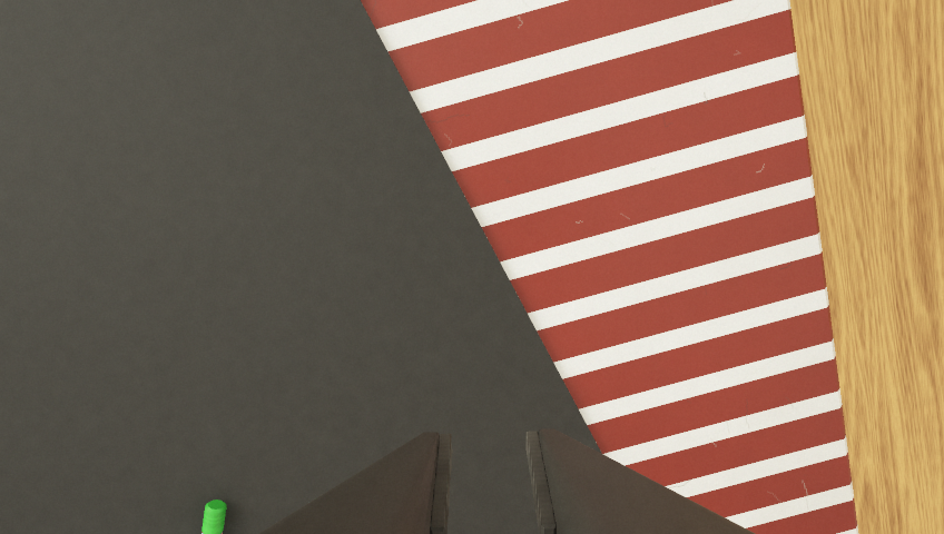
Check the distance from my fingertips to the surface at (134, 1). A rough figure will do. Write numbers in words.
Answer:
Eighteen centimetres.
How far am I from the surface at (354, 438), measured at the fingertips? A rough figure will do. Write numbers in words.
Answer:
Thirteen centimetres.
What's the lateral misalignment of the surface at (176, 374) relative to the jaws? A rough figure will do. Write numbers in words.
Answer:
Twelve centimetres left.
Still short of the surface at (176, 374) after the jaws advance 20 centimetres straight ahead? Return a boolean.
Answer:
False
